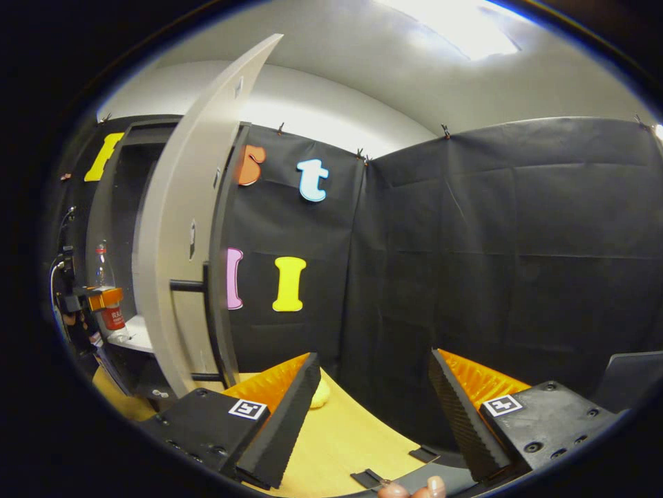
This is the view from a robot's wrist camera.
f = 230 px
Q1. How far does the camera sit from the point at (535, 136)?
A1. ~0.474 meters

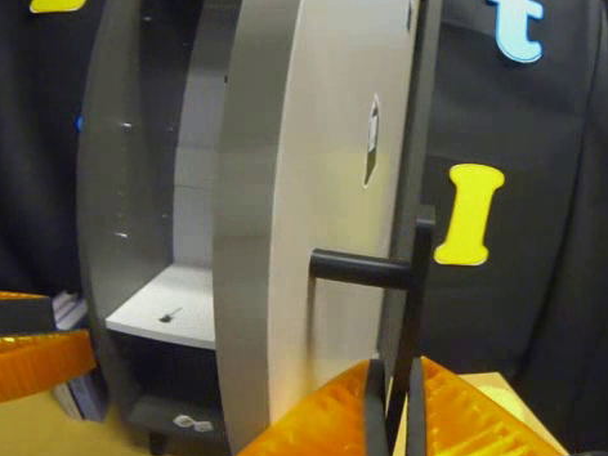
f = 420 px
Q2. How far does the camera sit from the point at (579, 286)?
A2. ~1.002 meters

